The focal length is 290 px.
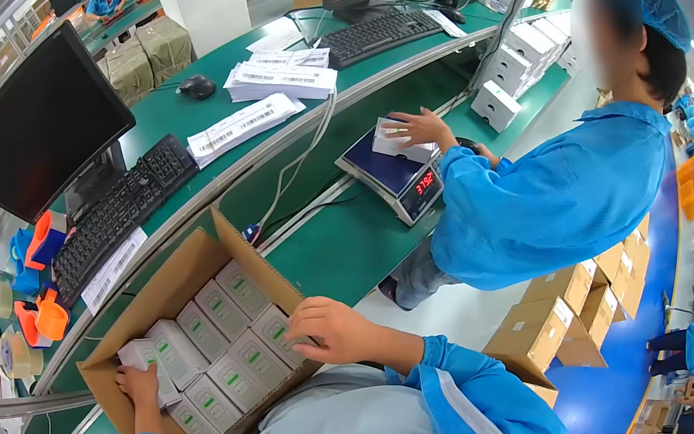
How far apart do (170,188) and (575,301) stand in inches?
66.66

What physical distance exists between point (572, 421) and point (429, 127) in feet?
7.356

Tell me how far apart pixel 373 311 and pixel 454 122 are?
125.1cm

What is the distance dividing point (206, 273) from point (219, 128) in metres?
0.374

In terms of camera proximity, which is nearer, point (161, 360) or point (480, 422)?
point (480, 422)

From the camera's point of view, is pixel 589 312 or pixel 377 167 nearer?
pixel 377 167

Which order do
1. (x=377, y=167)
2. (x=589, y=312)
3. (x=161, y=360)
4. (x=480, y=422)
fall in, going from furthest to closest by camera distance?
(x=589, y=312) > (x=377, y=167) > (x=161, y=360) > (x=480, y=422)

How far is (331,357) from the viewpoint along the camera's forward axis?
394 mm

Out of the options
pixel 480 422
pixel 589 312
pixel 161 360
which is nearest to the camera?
pixel 480 422

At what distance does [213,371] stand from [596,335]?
177.2 cm

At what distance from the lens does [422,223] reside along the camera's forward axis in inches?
35.66

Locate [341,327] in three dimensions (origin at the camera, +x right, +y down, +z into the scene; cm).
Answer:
(-0.8, 15.9, 39.3)

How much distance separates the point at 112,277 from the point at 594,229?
2.703ft

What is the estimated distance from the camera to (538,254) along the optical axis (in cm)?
48.7

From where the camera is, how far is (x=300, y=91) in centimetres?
55.3

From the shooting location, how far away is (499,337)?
4.423 feet

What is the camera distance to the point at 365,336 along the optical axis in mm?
408

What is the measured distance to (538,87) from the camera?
1.232 m

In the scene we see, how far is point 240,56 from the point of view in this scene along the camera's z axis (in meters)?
0.599

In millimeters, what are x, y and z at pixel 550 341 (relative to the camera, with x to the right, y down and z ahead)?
(1008, 565, 1040)

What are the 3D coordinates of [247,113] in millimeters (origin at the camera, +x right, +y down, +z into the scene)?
(-193, -209, 521)

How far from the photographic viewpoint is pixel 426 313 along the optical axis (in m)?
1.433

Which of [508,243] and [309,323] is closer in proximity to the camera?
[309,323]
